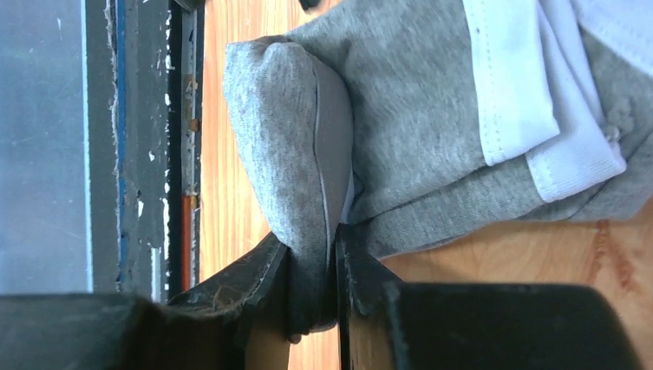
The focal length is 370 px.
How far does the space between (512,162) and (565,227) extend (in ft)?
0.101

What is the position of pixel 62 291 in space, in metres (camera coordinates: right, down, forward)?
(-0.275, 0.110, 0.386)

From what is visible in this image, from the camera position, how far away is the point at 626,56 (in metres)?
0.087

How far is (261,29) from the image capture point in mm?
188

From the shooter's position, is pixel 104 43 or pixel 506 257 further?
pixel 104 43

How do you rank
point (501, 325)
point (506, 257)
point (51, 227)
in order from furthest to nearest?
point (51, 227) > point (506, 257) > point (501, 325)

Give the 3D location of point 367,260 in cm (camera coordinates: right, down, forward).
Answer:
(1.1, 2.0, 10.1)

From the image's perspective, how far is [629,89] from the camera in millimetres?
87

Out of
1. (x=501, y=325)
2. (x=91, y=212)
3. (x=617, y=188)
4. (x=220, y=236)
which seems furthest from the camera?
(x=91, y=212)

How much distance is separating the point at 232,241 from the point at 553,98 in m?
0.172

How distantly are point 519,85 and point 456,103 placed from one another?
1.8cm

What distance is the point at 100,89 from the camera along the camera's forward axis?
29.7 centimetres

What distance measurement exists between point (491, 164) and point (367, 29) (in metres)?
0.061

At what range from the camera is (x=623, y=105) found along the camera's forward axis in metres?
0.088

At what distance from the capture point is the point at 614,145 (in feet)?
0.292

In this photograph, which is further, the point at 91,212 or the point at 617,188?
the point at 91,212

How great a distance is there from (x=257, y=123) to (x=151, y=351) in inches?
3.06

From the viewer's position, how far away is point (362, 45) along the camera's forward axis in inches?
5.04

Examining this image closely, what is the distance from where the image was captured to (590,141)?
3.57 inches

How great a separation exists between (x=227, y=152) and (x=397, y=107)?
0.382 feet

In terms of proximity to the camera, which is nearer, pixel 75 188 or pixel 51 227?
pixel 75 188

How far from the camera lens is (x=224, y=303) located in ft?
0.230

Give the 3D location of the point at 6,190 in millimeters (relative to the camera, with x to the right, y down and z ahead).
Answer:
(-415, 7, 483)
